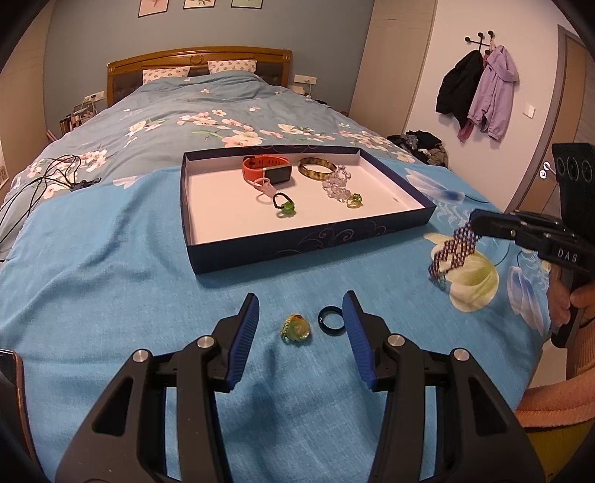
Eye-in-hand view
what is distance of the blanket at 112,279 to the camera
Report lengths in m. Tell me briefly.
=> Maybe 0.141m.
depth of the blue box at 231,256
Report lengths in m. Tell me briefly.
=> It's about 0.172m away.
Find the depth of the spot at 329,377. Report lengths in m. Tell me briefly.
=> Maybe 0.127m.
